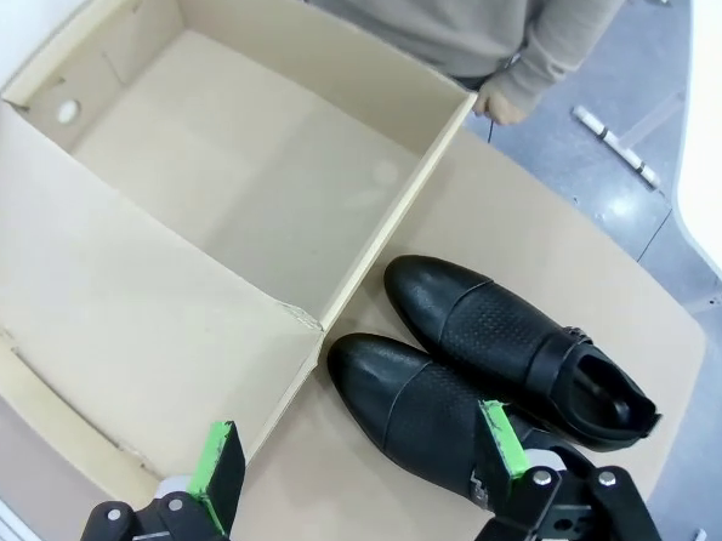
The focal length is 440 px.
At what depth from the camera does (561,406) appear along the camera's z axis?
0.982 ft

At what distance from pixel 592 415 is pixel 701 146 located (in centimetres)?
49.6

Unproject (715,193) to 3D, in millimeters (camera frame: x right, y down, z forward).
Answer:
(526, -117, 496)

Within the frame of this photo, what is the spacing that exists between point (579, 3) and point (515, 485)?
525 mm

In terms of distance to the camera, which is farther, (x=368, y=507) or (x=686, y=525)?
(x=686, y=525)

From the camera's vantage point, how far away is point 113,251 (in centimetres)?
26.6

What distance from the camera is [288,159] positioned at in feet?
1.33

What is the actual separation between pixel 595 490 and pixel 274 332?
204 millimetres

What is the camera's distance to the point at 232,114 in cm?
40.9

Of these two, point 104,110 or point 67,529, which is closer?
point 67,529

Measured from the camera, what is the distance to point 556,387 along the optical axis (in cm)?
29.7

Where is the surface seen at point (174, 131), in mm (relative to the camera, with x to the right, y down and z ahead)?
(-186, -139, 397)

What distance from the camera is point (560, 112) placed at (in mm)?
1559

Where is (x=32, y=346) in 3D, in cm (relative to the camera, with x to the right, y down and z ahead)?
(-29.5, 6.7, 31.4)

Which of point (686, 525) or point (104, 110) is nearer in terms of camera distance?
point (104, 110)

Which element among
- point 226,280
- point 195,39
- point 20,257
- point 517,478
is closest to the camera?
point 517,478

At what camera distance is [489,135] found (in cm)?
148.0

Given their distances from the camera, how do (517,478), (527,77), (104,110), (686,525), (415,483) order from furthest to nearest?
(686,525) > (527,77) > (104,110) > (415,483) > (517,478)

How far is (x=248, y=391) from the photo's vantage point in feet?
0.87

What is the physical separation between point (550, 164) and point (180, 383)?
5.040ft

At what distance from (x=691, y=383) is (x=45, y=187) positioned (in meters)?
0.69

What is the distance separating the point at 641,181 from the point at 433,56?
1.45 meters

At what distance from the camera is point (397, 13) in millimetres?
485
